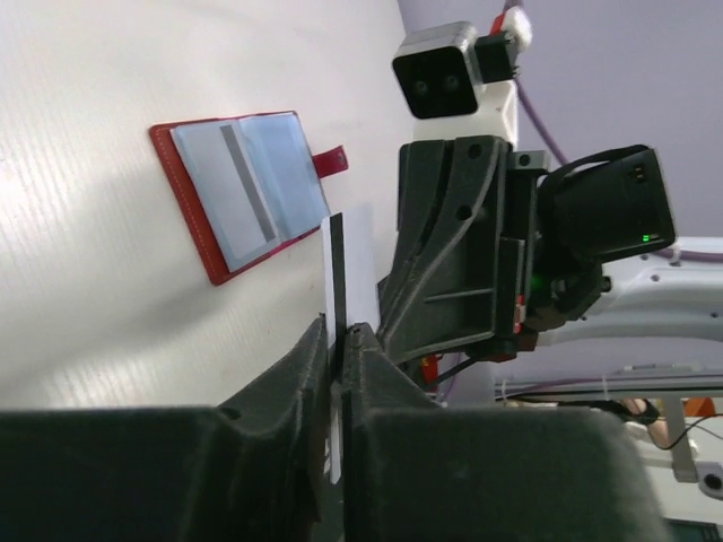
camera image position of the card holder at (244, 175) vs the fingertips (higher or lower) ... Higher.
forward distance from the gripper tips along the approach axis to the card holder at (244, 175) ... 6.9 inches.
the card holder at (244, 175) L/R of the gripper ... Left.
